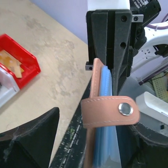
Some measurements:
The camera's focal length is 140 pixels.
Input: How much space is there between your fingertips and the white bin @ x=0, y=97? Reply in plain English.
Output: From the fingertips, the distance to the white bin @ x=0, y=97 comes to 0.413 m.
